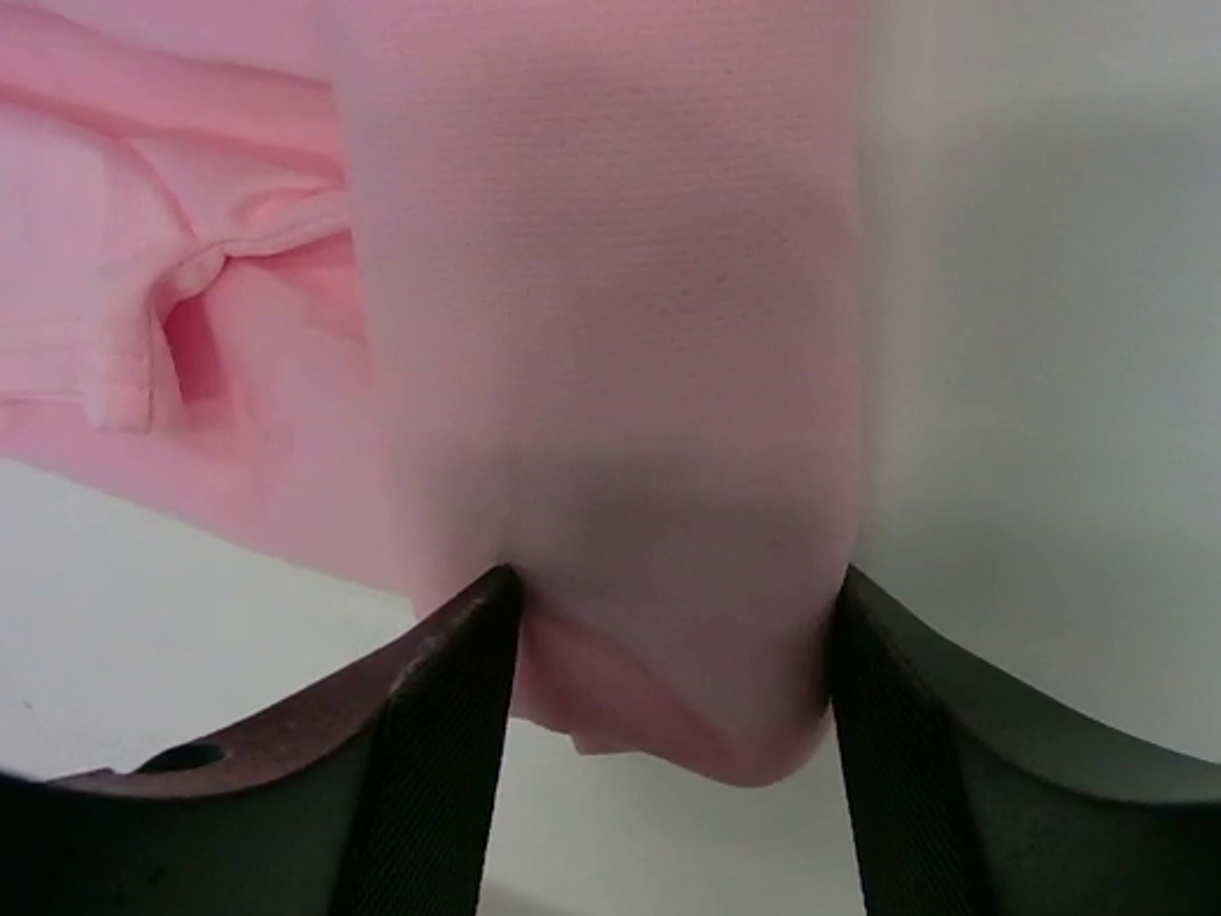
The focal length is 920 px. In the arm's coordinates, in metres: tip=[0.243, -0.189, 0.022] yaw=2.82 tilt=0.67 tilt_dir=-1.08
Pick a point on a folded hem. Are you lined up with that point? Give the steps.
Folded hem: at (641, 492)
Going straight down, the gripper lands at: (664, 584)
Gap right in the image ≈ 0.003 m
Gap up in the image ≈ 0.021 m
Image right, in the arm's axes = (cos(yaw), sin(yaw)) = (cos(2.82), sin(2.82)) = (-0.949, 0.316)
Image up, in the arm's axes = (-sin(yaw), cos(yaw)) = (-0.316, -0.949)
Move = gap right · image right + gap up · image up = 0.003 · (-0.949, 0.316) + 0.021 · (-0.316, -0.949) = (-0.009, -0.019) m
New position = tip + move = (0.243, -0.189) + (-0.009, -0.019) = (0.234, -0.208) m
Length of the move = √((-0.009)² + (-0.019)²) = 0.021 m
Lined up (within 0.02 m)? 0.021 ≥ 0.02, so no
